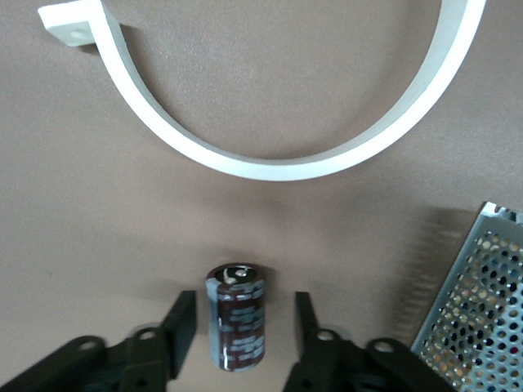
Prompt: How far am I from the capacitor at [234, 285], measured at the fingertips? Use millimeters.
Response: 25 millimeters

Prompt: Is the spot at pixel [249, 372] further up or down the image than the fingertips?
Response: down

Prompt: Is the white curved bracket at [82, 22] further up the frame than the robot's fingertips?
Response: yes

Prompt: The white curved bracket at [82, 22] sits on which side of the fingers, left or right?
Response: left

